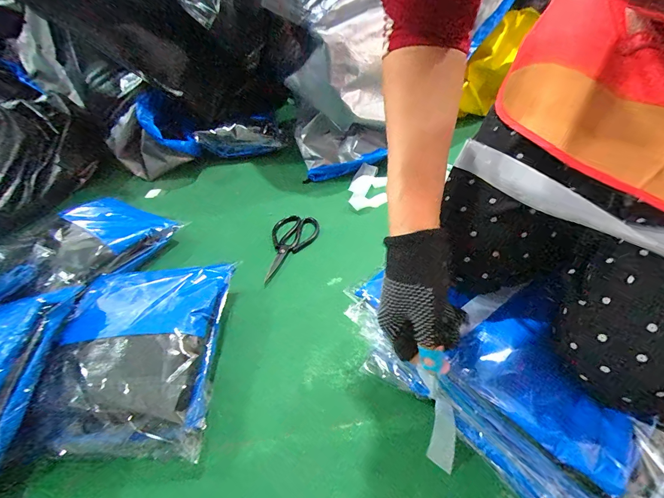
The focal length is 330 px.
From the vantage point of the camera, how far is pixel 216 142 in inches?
38.07

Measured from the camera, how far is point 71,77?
3.851 feet

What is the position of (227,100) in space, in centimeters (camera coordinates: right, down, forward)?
(-34.9, -49.6, 109.5)

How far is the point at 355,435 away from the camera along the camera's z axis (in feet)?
1.374

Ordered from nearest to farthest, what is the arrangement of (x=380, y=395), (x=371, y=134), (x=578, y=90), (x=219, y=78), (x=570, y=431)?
1. (x=570, y=431)
2. (x=578, y=90)
3. (x=380, y=395)
4. (x=371, y=134)
5. (x=219, y=78)

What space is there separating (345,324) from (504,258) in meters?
0.285

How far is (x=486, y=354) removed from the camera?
0.315 m

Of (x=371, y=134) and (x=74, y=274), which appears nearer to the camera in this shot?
(x=74, y=274)

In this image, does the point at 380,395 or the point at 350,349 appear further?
the point at 350,349

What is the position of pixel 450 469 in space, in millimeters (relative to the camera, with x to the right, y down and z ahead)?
(138, 255, 379)

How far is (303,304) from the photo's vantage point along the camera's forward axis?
58.0 cm

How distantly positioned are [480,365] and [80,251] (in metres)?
0.658

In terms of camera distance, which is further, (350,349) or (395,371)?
(350,349)

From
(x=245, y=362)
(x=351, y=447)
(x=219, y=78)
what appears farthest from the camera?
(x=219, y=78)

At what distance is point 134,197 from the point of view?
84.9cm

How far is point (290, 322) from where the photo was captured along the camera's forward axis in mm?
555

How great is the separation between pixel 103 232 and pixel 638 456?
0.800 meters

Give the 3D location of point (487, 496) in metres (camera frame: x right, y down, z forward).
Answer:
(0.174, 0.277, 0.366)

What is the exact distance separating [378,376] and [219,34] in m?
1.011

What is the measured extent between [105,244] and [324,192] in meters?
0.498

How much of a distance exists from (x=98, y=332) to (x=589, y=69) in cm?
65.5

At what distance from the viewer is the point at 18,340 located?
0.402 m

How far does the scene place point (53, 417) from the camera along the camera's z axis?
1.287 ft
